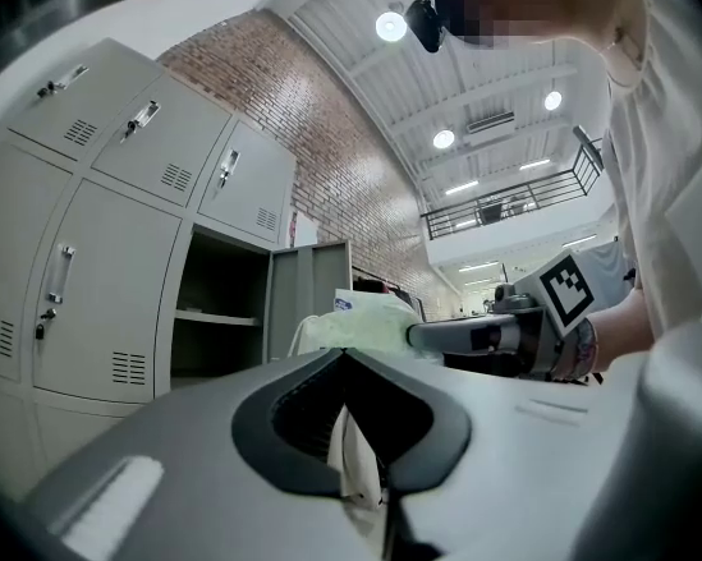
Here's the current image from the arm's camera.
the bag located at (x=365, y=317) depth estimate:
0.2 meters
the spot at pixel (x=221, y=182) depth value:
0.4 meters
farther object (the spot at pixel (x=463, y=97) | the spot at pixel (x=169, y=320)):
the spot at pixel (x=463, y=97)
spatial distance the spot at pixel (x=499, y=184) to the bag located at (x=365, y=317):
6.6 meters
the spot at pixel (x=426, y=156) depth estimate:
4.6 meters
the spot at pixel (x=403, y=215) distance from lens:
3.7 meters
